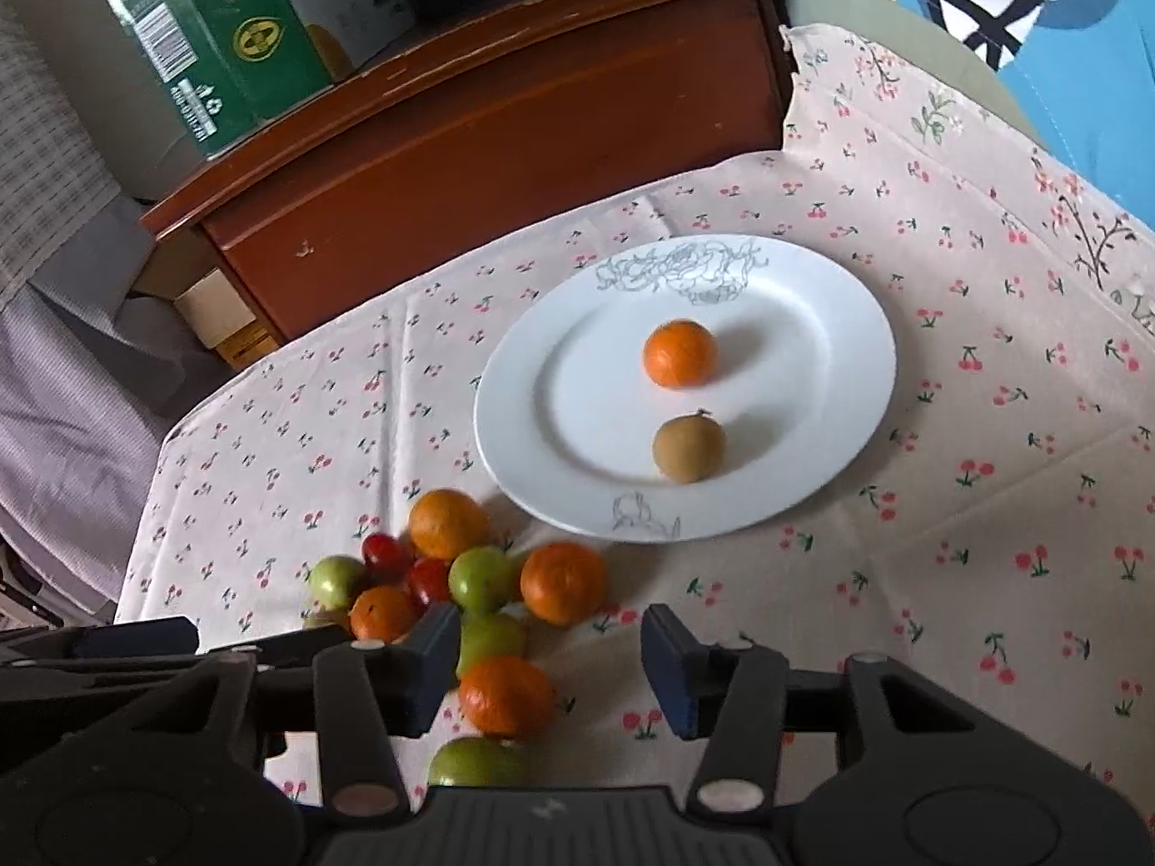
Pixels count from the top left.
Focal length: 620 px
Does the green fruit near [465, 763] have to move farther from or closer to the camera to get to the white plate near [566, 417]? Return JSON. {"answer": "farther"}
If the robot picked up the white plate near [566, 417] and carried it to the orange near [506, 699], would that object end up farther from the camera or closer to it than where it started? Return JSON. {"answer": "closer"}
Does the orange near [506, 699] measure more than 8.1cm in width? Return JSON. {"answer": false}
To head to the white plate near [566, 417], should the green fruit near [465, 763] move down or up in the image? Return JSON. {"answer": "up"}
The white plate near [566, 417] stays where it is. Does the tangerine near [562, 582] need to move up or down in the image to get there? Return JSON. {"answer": "up"}
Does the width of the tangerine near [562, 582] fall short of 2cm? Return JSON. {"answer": false}
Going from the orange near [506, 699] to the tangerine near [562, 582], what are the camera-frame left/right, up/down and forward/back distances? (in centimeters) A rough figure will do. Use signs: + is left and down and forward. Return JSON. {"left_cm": -2, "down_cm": -4, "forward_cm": 3}
